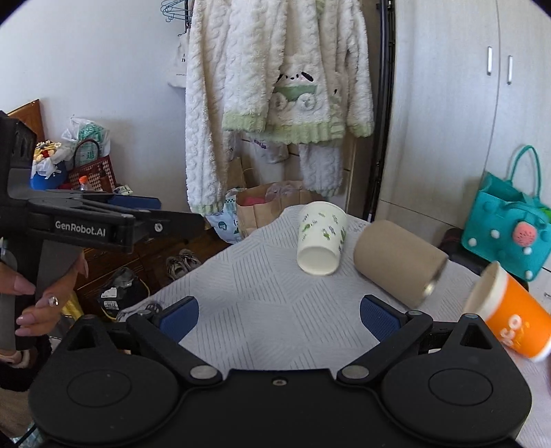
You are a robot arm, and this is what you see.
Between pixel (238, 401) and pixel (287, 70), the lens is nearest to pixel (238, 401).
Pixel (181, 325) sits 4.1 in from the camera.
By my estimate, pixel (404, 108) is 26.9 in from the camera.
Depth comparison of pixel (275, 29) and pixel (318, 295): the farther is pixel (275, 29).
In this image, the depth of pixel (346, 352) is roughly 9.3 in.
